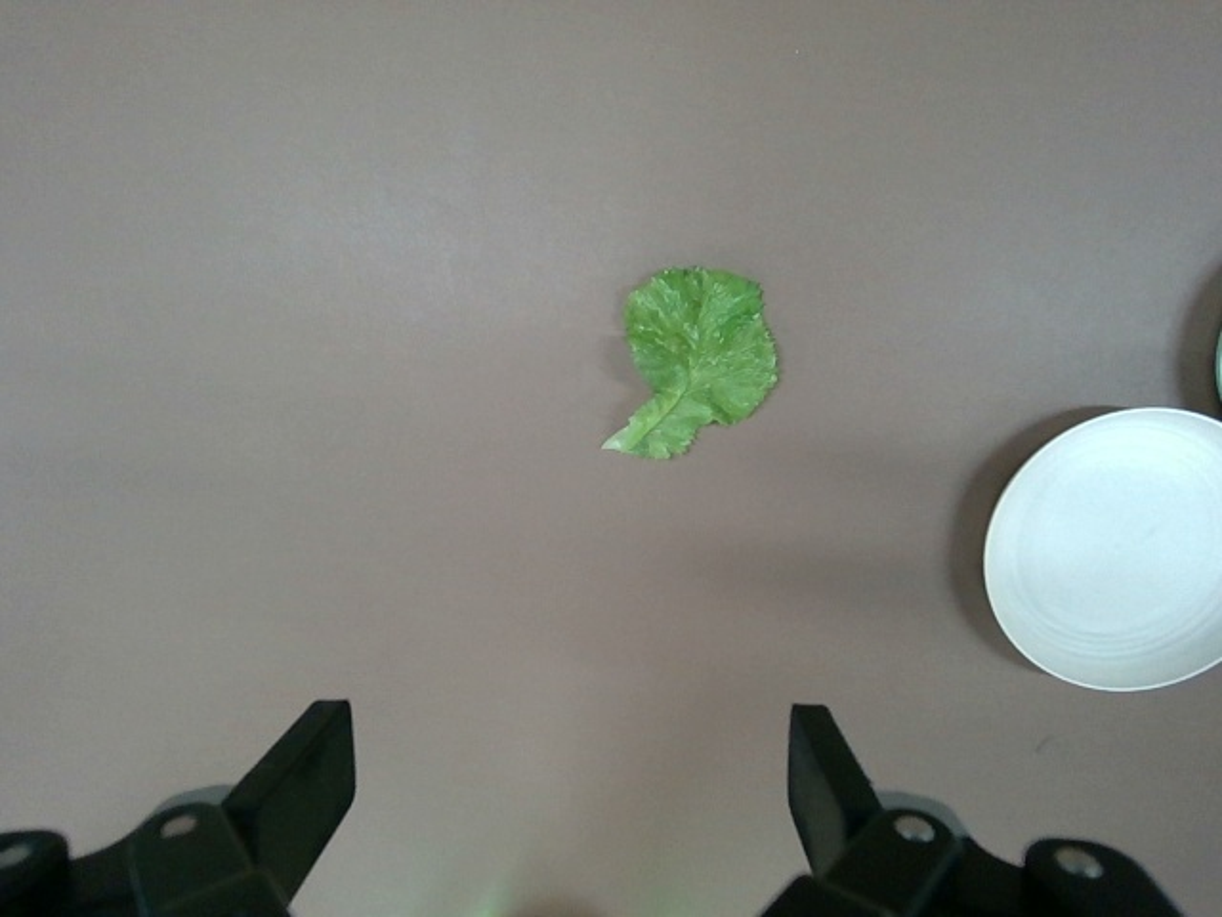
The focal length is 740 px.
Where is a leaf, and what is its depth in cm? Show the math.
Pixel: (701, 344)
Edge pixels: (684, 451), (712, 270)
Span in the image = √((712 − 684)² + (451 − 270)²) = 183 px
Actual span ≈ 14.3 cm
Distance from the camera = focal length × actual span / span in the image = 740 × 14.3 / 183 = 57.8 cm
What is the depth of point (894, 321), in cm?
57.3
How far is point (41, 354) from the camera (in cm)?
62.6
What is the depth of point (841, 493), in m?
0.60
